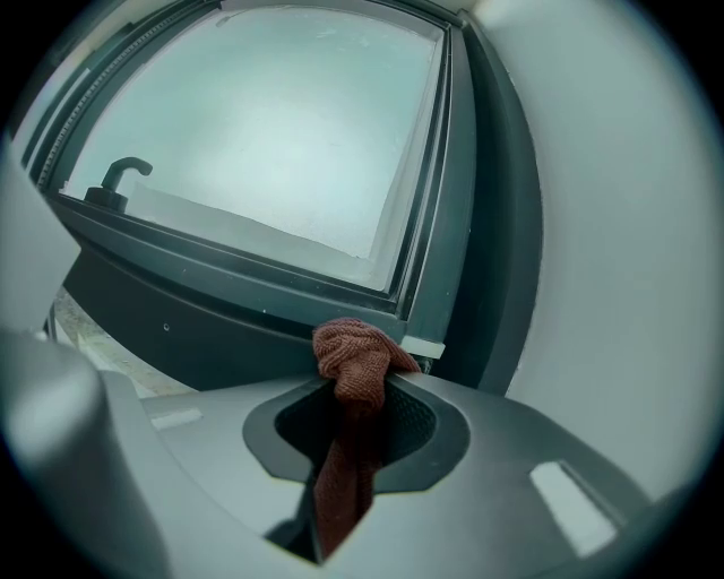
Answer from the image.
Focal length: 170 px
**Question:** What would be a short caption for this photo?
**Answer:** Gripper with brown cloth near a window

**Question:** Estimate the distance between the camera and the surface at x=389, y=197.
**Answer:** 0.178 m.

**Question:** Compared with the surface at x=317, y=288, is the surface at x=298, y=188 farther from the camera? Return a boolean.
**Answer:** true

**Question:** Depth estimate for the reddish-brown knit cloth at x=352, y=363, please.
**Answer:** Roughly 0.085 m from the viewpoint.

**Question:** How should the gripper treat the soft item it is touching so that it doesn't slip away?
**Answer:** Pinch a thick bunch of the fabric firmly and lift it slowly.

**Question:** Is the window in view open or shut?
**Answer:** Shut

